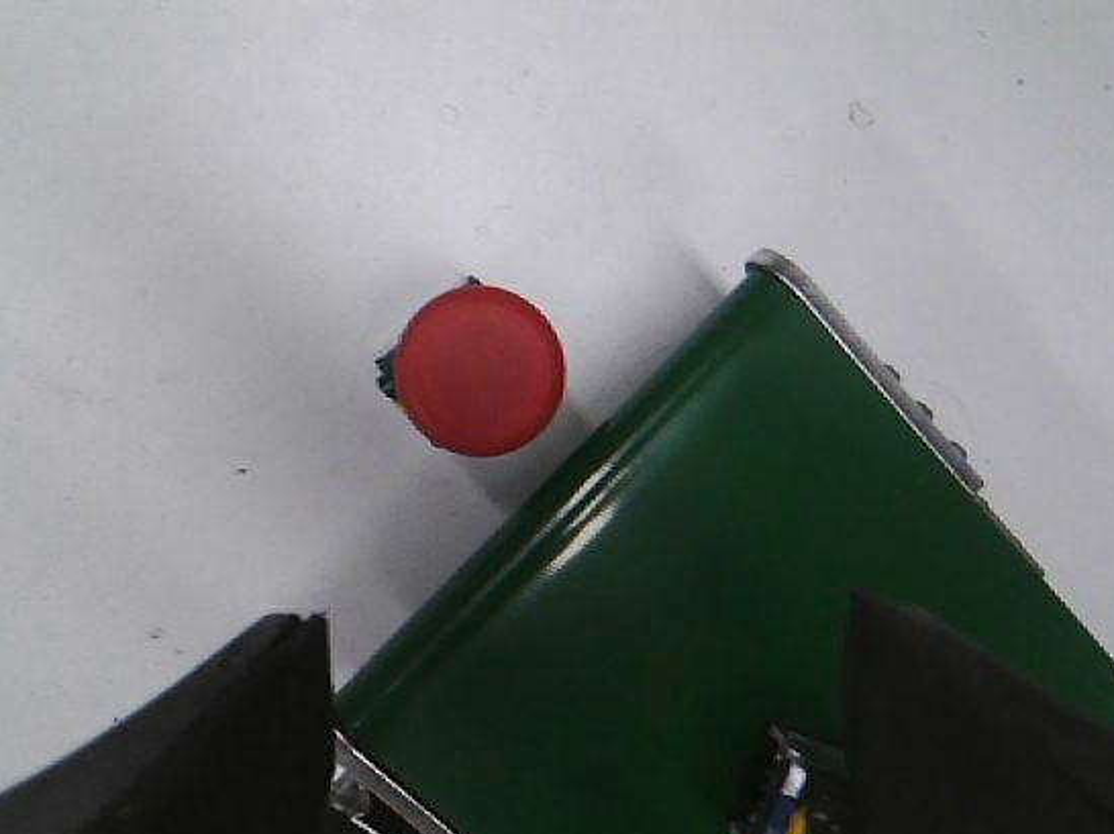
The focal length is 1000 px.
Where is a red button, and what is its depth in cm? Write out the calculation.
Position in the image: (478, 355)
Endpoints: (420, 311), (540, 431)
Size in the image = sqrt((540 - 420)^2 + (431 - 311)^2) = 170 px
True size: about 3.8 cm
Distance = focal length * true size / size in the image = 1000 * 3.8 / 170 = 22.4 cm
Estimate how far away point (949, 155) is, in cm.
32.3
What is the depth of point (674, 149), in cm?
30.4
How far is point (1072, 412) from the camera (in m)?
0.345
